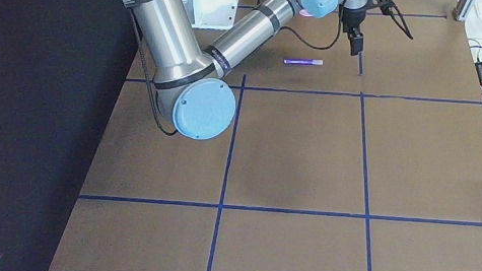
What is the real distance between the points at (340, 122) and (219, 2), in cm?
68.3
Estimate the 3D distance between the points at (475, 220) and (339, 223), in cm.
36.4
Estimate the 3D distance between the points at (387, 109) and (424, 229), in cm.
38.6
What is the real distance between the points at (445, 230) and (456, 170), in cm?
18.7
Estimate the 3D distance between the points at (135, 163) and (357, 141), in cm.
66.1
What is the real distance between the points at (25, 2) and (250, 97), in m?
0.640
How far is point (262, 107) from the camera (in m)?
1.213
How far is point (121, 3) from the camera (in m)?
0.633
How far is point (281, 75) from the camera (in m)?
1.286
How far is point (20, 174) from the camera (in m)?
0.936
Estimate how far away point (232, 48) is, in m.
0.854
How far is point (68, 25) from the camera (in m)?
1.070
